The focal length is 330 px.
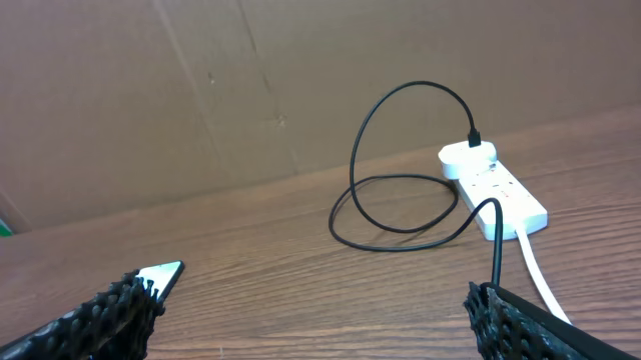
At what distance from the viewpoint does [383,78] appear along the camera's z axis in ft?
1.849

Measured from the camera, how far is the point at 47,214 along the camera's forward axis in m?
0.835

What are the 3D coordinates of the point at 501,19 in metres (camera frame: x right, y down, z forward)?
(0.288, -0.250, 0.504)

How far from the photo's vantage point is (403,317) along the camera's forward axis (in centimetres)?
29.9

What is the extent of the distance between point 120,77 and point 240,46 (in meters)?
0.258

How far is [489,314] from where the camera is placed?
0.284 ft

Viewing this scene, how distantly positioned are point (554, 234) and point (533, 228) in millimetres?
19

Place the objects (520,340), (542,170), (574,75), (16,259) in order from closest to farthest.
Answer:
(520,340) < (542,170) < (574,75) < (16,259)

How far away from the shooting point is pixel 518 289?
291 mm

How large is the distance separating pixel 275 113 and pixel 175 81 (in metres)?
0.200

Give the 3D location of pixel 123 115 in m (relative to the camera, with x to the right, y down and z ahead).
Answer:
(-0.399, -0.130, 0.665)

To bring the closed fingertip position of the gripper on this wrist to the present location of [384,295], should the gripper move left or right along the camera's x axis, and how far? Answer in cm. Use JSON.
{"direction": "right", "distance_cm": 6.8}

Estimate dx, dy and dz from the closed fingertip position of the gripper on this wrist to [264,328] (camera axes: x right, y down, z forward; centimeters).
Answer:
(-5.4, 11.9, 23.8)

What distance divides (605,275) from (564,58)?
0.399 meters

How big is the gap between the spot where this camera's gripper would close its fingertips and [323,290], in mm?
277

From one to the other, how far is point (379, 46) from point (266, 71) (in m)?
0.200

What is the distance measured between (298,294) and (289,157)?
33.9 centimetres

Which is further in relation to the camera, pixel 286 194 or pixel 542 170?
pixel 286 194

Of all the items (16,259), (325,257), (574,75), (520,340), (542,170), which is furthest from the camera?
(16,259)

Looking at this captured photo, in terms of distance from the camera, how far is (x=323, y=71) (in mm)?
570

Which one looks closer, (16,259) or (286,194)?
(286,194)

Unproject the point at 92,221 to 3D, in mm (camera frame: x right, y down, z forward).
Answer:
(-533, 102, 763)

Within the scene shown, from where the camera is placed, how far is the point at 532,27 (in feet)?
1.657

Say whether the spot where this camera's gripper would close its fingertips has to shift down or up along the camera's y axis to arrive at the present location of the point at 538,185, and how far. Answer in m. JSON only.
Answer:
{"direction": "up", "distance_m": 0.026}

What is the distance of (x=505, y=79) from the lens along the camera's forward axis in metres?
0.543

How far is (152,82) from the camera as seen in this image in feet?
2.038
